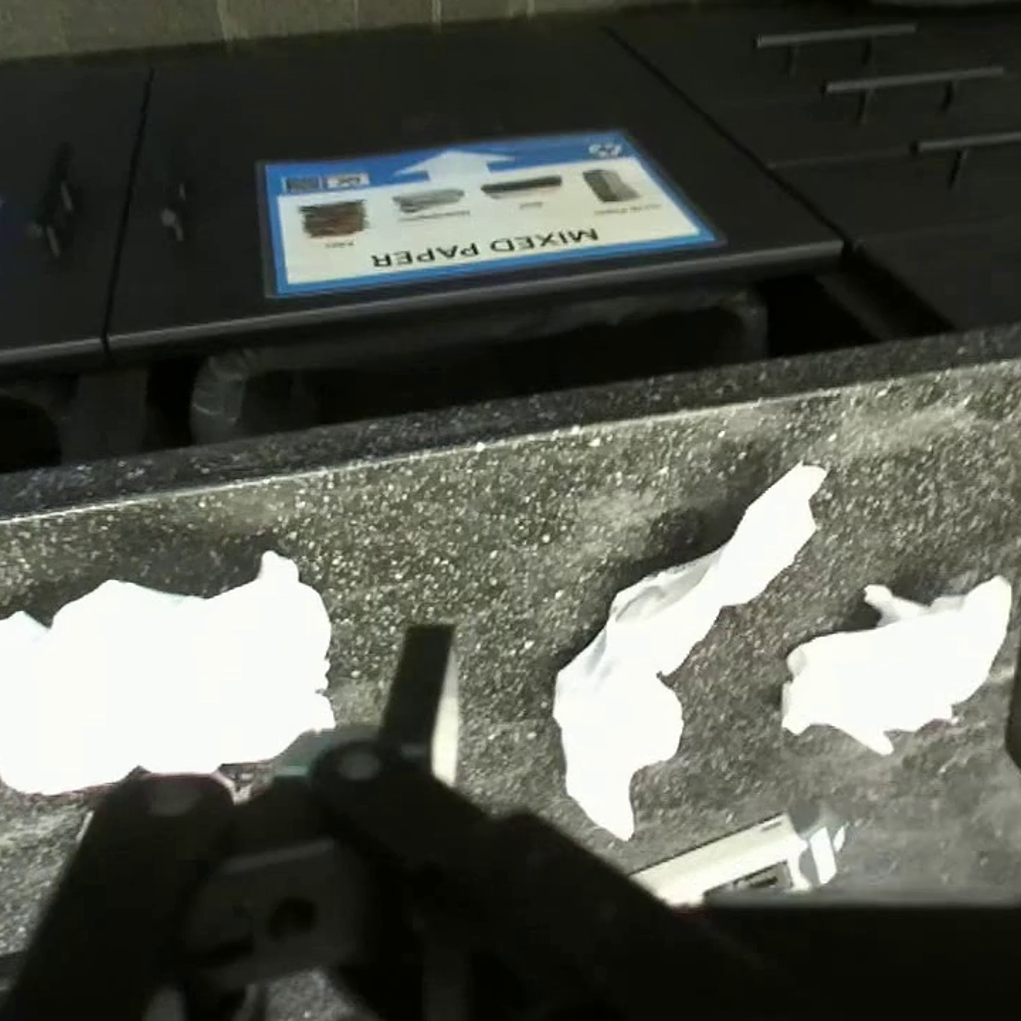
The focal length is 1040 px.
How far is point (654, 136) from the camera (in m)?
0.81
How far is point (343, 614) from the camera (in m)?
0.51
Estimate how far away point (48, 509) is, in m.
0.44
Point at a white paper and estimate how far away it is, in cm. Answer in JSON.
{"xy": [169, 682], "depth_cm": 49.7}
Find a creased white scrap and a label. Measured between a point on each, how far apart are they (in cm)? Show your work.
Creased white scrap: at (881, 678), depth ~ 60.8 cm
Label: at (484, 207), depth ~ 71.7 cm
Gap in the image plane ~ 38.9 cm
Depth gap = 71.7 - 60.8 = 10.9 cm
Distance = sqrt(gap in the image plane**2 + depth gap**2) = sqrt(38.9**2 + 10.9**2) = 40.4 cm
